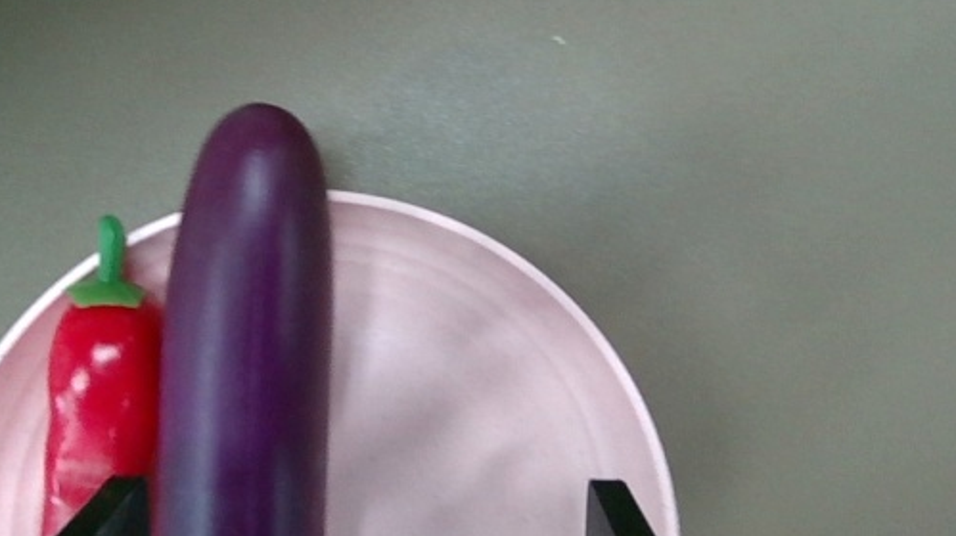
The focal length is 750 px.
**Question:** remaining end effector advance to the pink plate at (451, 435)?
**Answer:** 2 inches from the fingertips.

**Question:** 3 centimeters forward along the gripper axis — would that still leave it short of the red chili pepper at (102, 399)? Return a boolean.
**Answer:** false

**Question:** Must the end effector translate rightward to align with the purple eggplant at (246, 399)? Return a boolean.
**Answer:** false

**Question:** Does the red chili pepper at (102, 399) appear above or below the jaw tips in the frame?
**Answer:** The red chili pepper at (102, 399) appears above the jaw tips in the frame.

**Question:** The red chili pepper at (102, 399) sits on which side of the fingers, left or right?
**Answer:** Left, as far as I can tell.

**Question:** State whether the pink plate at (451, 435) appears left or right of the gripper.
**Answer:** I'm going with right.

